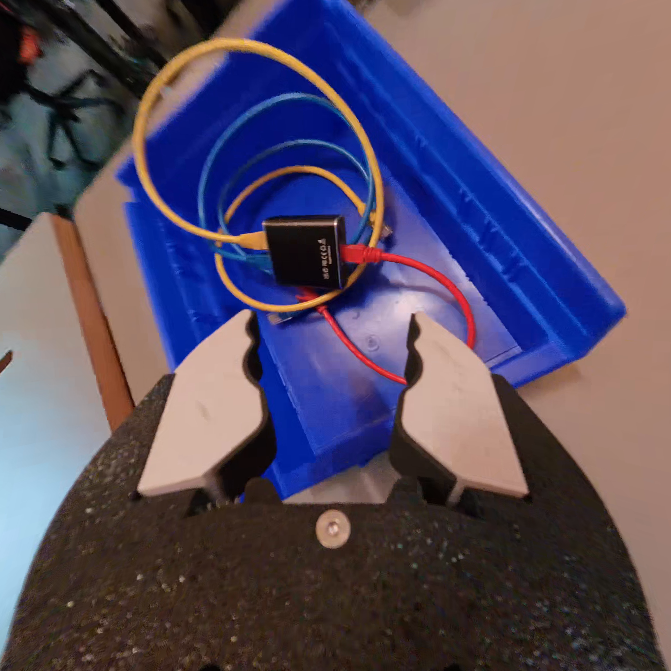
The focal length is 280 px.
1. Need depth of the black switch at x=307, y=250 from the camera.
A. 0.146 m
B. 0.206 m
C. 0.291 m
B
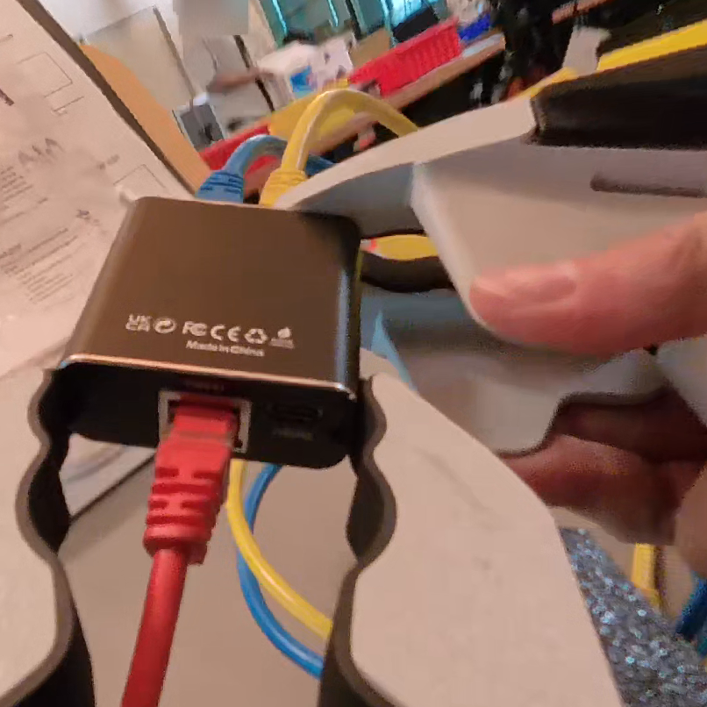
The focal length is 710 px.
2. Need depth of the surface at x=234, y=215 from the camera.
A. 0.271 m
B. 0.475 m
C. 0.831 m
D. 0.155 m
D
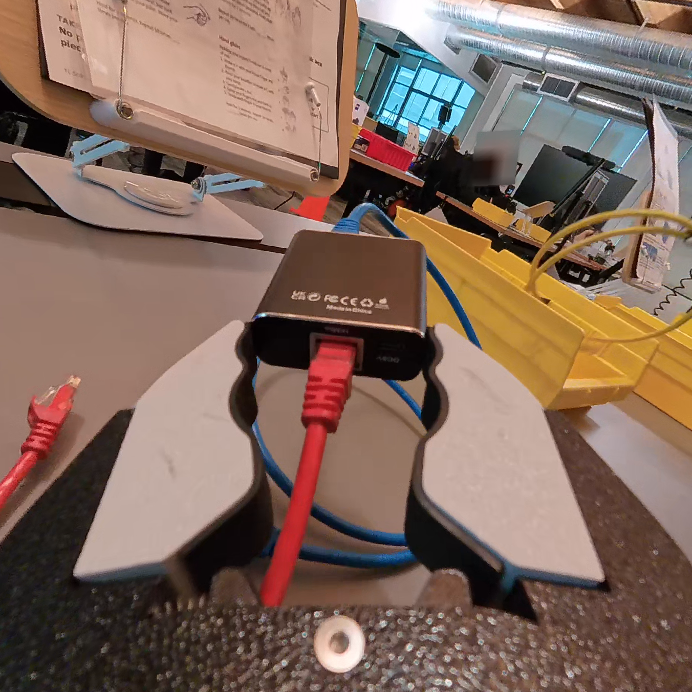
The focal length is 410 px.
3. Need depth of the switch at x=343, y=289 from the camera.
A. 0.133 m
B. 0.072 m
A
